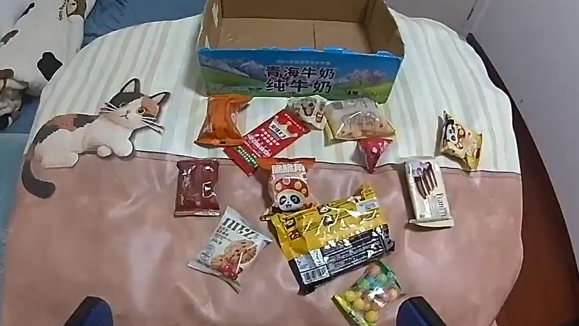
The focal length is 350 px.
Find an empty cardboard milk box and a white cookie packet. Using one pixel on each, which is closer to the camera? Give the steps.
Empty cardboard milk box: pixel (300, 38), depth: about 65.3 cm
White cookie packet: pixel (231, 255), depth: about 46.9 cm
Depths: 46.9 < 65.3
Closer: white cookie packet
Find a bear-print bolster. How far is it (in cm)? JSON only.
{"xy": [41, 38], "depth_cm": 94.7}
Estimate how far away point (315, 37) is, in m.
0.655
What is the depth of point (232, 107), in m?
0.542
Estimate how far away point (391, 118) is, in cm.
55.2
